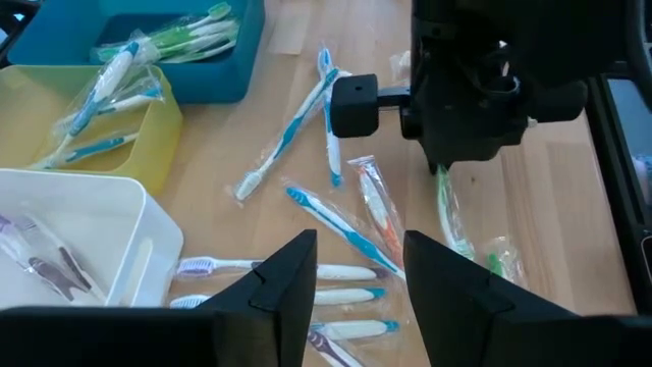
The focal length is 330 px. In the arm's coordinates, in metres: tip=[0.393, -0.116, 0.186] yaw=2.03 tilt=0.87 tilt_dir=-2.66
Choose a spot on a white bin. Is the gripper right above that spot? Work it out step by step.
White bin: pixel (98, 209)
Where the gripper would land: (349, 321)
Error right in the image ≈ -0.234 m
Error up in the image ≈ 0.096 m
Image right, in the arm's axes = (cos(yaw), sin(yaw)) = (cos(2.03), sin(2.03)) = (-0.443, 0.896)
Image up, in the arm's axes = (-sin(yaw), cos(yaw)) = (-0.896, -0.443)
Move = error right × image right + error up × image up = -0.234 × (-0.443, 0.896) + 0.096 × (-0.896, -0.443) = (0.018, -0.252) m
Goal = tip + move = (0.393, -0.116) + (0.018, -0.252) = (0.411, -0.368) m
Distance to move = √(0.018² + (-0.252)²) = 0.253 m
Lined up (within 0.02 m)? 0.253 ≥ 0.02, so no
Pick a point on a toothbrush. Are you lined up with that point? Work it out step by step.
Toothbrush: pixel (250, 182)
Where the gripper would land: (349, 321)
Error right in the image ≈ -0.096 m
Error up in the image ≈ 0.130 m
Image right, in the arm's axes = (cos(yaw), sin(yaw)) = (cos(2.03), sin(2.03)) = (-0.443, 0.896)
Image up, in the arm's axes = (-sin(yaw), cos(yaw)) = (-0.896, -0.443)
Move = error right × image right + error up × image up = -0.096 × (-0.443, 0.896) + 0.130 × (-0.896, -0.443) = (-0.074, -0.144) m
Goal = tip + move = (0.393, -0.116) + (-0.074, -0.144) = (0.319, -0.260) m
Distance to move = √((-0.074)² + (-0.144)²) = 0.162 m
Lined up (within 0.02 m)? 0.162 ≥ 0.02, so no
